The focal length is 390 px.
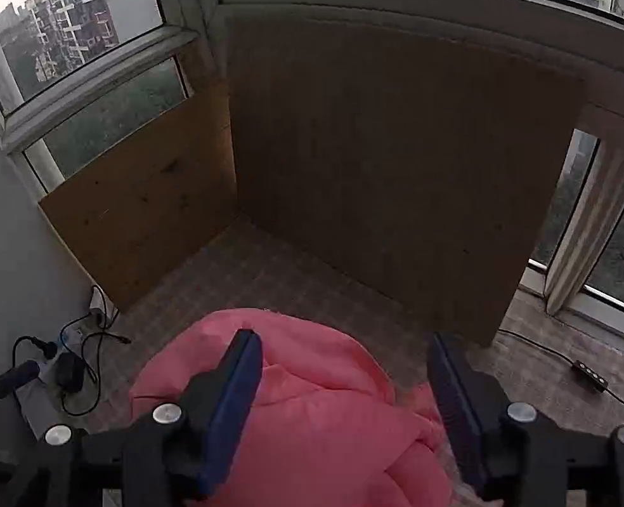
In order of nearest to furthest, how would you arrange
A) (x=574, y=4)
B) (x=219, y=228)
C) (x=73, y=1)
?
(x=574, y=4), (x=73, y=1), (x=219, y=228)

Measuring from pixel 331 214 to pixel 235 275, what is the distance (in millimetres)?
235

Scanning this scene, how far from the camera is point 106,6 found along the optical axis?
0.54 metres

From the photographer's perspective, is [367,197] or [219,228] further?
[219,228]

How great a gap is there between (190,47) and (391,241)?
51.7cm

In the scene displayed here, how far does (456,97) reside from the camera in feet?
1.31

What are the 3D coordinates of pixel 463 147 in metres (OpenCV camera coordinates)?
(0.180, -0.126, 0.427)

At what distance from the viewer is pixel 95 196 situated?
56.5 centimetres

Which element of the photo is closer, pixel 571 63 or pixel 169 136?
pixel 571 63

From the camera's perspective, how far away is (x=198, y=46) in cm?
63.6

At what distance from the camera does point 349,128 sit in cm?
53.2

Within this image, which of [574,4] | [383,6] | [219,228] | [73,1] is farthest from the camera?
[219,228]

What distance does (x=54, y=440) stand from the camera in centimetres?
6.9

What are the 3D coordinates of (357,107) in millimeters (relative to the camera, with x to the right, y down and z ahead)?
(60, -199, 503)

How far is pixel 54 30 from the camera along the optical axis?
487 millimetres

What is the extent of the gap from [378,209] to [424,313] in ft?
0.62

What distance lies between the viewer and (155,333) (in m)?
0.69

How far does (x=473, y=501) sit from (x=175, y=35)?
895mm

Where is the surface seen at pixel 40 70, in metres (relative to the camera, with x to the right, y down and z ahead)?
(-0.485, -0.307, 0.502)

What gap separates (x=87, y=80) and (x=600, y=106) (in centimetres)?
74.5

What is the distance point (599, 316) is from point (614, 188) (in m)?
0.26

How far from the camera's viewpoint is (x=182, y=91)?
719 millimetres

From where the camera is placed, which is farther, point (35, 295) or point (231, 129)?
point (231, 129)
